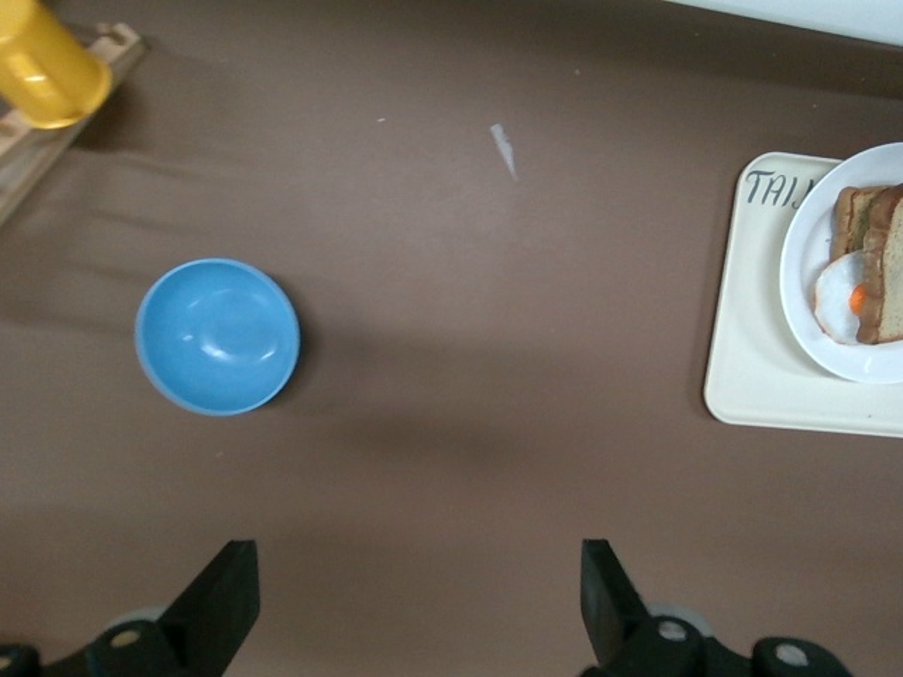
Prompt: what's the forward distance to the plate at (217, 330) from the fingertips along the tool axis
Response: 13.6 in.

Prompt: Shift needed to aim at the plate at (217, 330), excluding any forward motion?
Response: Left 8.3 in; up 1.8 in.

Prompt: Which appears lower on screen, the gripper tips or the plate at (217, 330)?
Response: The gripper tips.

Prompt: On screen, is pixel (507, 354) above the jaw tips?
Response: Yes.

